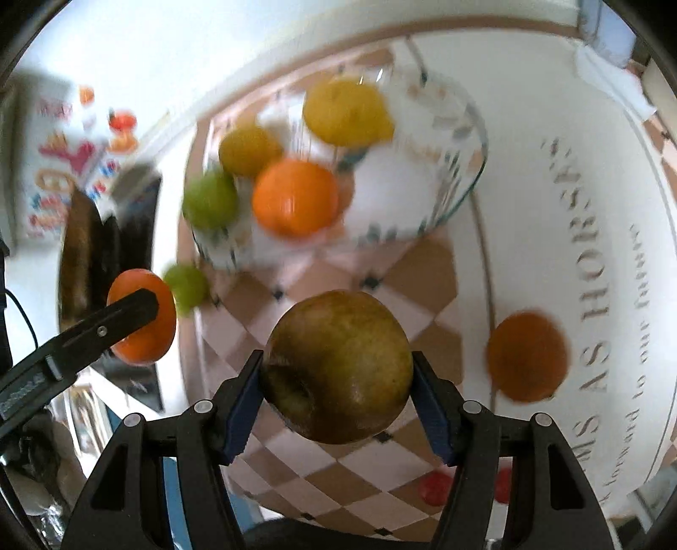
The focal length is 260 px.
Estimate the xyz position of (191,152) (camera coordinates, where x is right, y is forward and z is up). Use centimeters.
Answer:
(-22.1, 31.5, 20.7)

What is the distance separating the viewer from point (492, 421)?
0.061 metres

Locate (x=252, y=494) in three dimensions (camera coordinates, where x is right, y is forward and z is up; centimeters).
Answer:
(-10.3, 23.3, -25.3)

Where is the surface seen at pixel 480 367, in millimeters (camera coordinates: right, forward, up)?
(99, 155, -55)

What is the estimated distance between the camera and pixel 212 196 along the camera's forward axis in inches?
8.05

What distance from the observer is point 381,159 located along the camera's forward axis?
18.4cm

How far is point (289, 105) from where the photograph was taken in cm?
24.0

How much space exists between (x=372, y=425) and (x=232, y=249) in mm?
206

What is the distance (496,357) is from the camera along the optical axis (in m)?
0.120

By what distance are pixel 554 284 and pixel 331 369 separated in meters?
0.164

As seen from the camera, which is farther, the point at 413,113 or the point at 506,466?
the point at 413,113

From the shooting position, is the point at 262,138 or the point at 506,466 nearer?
the point at 506,466

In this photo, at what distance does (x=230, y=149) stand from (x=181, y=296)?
151 mm

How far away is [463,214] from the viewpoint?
0.165 m

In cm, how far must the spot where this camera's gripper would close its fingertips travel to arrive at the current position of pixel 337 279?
8.6

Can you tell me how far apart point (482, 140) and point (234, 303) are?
25.7cm

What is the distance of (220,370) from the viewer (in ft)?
0.835

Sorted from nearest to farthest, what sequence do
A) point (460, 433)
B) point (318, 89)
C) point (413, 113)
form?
point (460, 433), point (318, 89), point (413, 113)

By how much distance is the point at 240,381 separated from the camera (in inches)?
3.49

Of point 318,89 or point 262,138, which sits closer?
point 318,89

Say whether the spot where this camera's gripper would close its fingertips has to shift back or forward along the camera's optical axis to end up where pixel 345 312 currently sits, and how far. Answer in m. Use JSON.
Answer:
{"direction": "back", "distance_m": 0.038}

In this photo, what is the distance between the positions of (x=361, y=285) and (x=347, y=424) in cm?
12.4

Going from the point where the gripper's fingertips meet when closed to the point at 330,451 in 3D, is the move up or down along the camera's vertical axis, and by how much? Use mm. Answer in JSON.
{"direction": "down", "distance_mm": 107}

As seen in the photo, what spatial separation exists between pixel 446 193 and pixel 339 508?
0.288m

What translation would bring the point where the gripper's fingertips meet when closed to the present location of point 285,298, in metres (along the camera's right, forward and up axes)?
(-0.045, 0.093, 0.028)

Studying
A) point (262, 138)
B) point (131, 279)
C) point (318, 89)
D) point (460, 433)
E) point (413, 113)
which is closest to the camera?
point (460, 433)

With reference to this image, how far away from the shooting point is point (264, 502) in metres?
0.226
